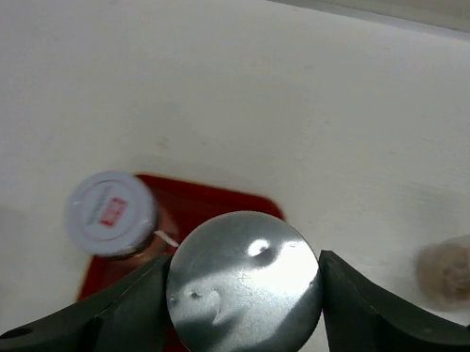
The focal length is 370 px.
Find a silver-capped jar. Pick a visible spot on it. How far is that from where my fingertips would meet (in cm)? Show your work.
Where the fingertips would meet: pixel (246, 261), depth: about 14.9 cm
Silver-capped jar: pixel (239, 267), depth: about 13.2 cm
Forward = object depth - fingertip depth = 13.2 - 14.9 = -1.7 cm
Right of the fingertips: about -0.2 cm
Down from the fingertips: about 0.0 cm
Straight-line distance = sqrt(forward^2 + right^2 + down^2) = sqrt((-1.7)^2 + (-0.2)^2 + 0.0^2) = 1.7 cm
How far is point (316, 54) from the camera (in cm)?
41.5
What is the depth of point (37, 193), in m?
0.368
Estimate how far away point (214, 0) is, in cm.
43.9
